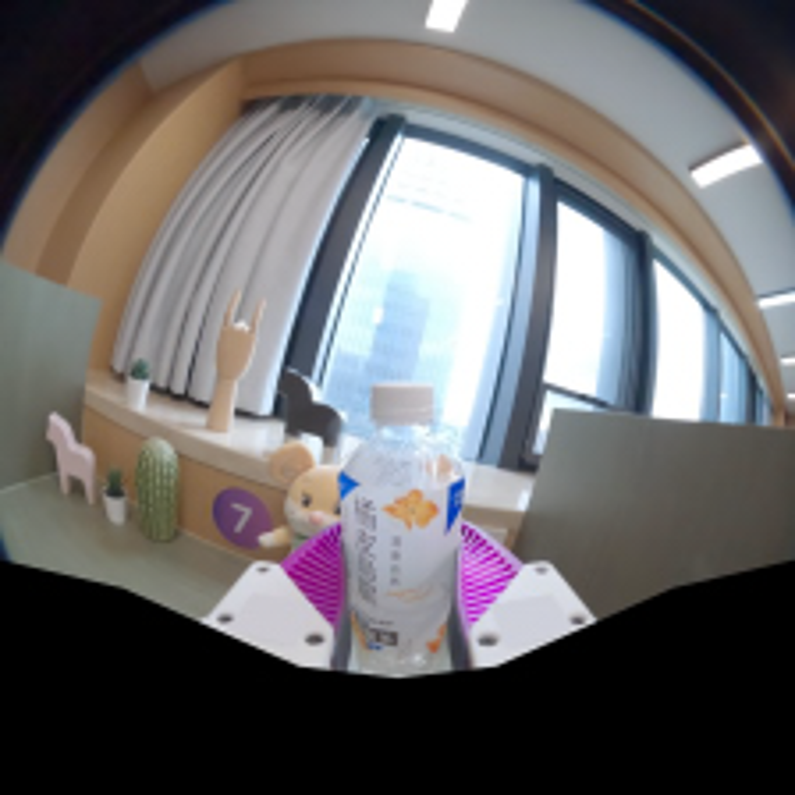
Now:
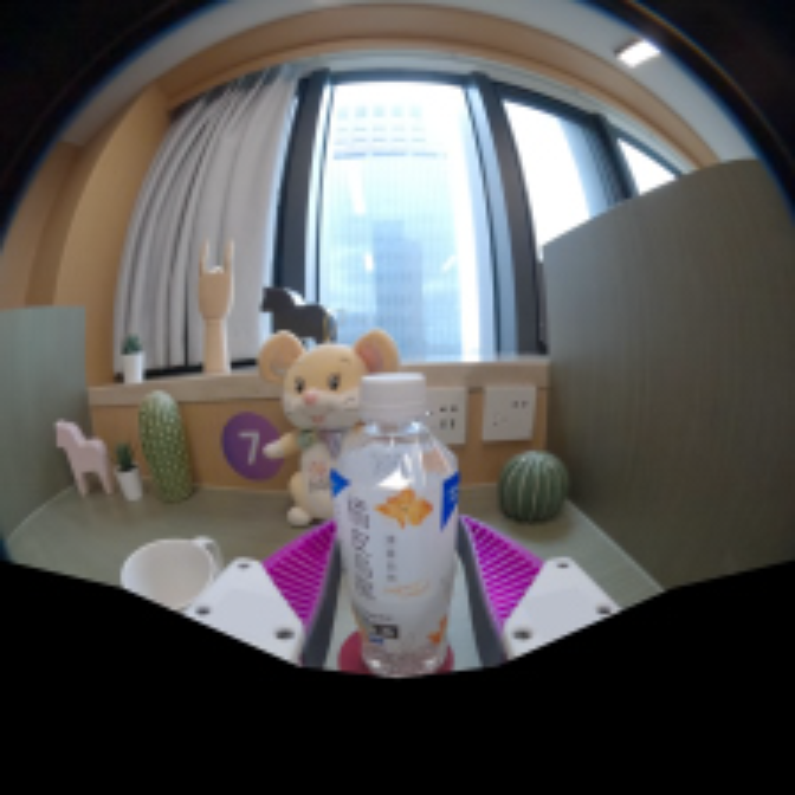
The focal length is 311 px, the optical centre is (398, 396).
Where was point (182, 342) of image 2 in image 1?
[188, 369]
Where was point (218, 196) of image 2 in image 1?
[259, 229]
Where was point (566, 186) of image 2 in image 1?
[591, 303]
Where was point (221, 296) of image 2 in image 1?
[240, 357]
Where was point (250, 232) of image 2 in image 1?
[280, 281]
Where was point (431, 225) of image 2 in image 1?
[452, 318]
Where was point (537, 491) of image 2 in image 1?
hidden
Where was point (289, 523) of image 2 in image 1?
hidden
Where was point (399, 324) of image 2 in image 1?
hidden
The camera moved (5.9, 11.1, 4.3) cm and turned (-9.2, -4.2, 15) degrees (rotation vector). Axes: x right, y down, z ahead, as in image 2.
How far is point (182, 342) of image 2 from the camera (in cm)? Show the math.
Match in image 1: (188, 369)
Lens distortion: too large to triangulate
Depth by eye ≈ 69.7 cm
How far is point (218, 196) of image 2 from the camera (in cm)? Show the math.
Match in image 1: (259, 229)
Lens distortion: too large to triangulate
Depth by eye ≈ 66.4 cm
